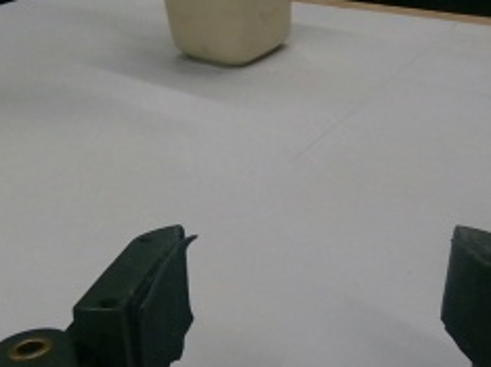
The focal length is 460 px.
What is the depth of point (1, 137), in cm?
28.6
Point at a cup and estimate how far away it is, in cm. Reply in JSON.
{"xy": [227, 28], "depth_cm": 32.7}
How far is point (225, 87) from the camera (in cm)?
32.6
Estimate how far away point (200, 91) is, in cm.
32.2
